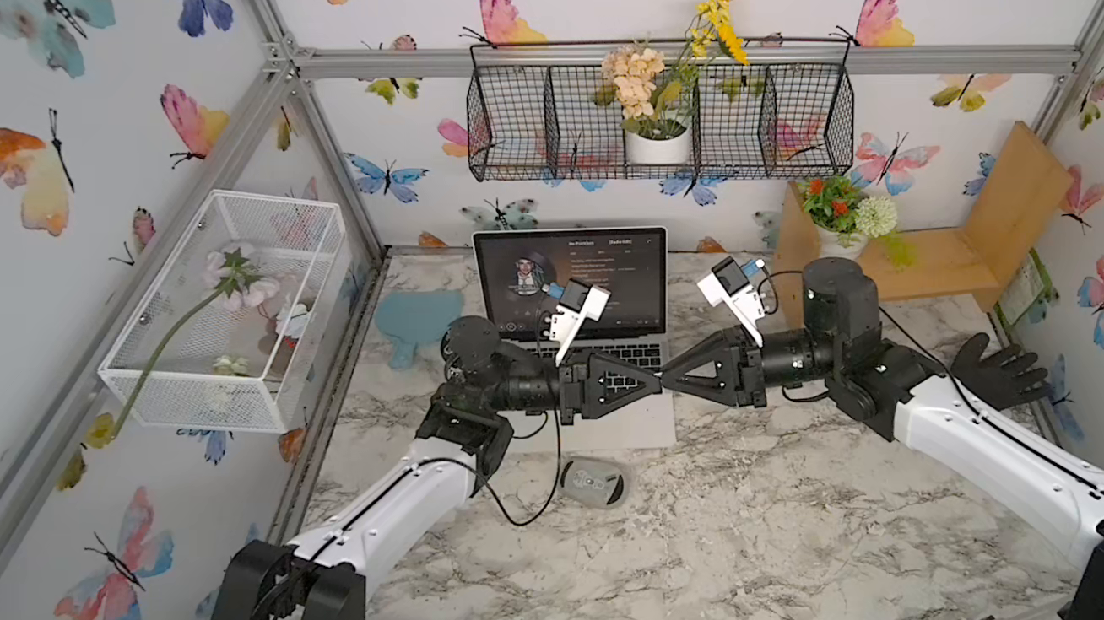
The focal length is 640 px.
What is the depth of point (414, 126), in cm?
105.9
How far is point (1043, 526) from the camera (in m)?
0.48
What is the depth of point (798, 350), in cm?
64.6
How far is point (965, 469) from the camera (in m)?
0.54
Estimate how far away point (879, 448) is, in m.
0.97
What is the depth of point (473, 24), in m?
0.94
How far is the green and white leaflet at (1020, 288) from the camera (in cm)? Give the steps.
True span ≈ 11.4 cm
Edges: (997, 310), (1043, 265)
Apparent span = sqrt((1043 - 997)^2 + (310 - 265)^2) = 64 px
Depth = focal length * true span / apparent span = 640 * 11.4 / 64 = 114.0 cm
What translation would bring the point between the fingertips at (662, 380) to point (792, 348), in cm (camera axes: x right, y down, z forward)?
13.2, -3.5, -2.8
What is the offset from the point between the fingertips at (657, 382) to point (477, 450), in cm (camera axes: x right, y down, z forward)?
-17.3, 5.6, -8.0
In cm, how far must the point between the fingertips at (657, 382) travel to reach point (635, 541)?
31.2
